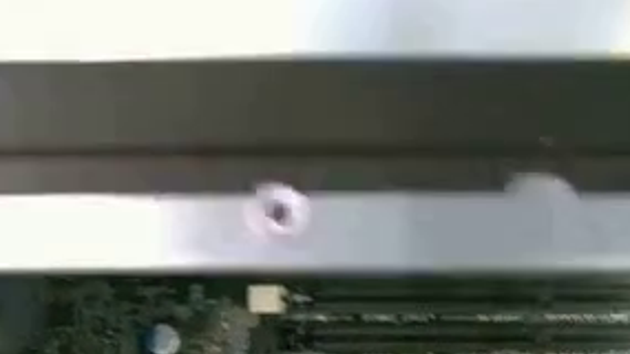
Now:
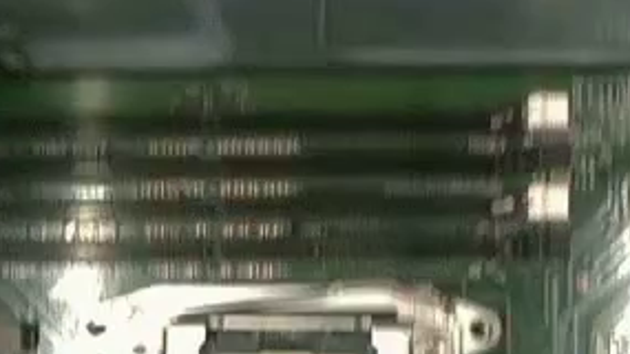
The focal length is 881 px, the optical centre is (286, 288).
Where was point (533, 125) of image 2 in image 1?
out of view
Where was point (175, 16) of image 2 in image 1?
hidden
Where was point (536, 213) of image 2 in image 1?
out of view
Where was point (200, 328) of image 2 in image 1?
out of view
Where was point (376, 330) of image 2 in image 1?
out of view
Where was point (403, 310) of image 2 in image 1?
out of view
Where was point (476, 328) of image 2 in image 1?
out of view
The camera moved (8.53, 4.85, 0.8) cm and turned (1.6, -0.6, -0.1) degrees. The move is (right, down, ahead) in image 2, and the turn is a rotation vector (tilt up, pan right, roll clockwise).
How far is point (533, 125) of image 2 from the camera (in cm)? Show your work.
Match in image 1: out of view, so can't triangulate
Depth by eye ~ 19.8 cm
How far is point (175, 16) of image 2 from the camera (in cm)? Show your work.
Match in image 1: hidden, so can't triangulate
Depth by eye ~ 18.6 cm
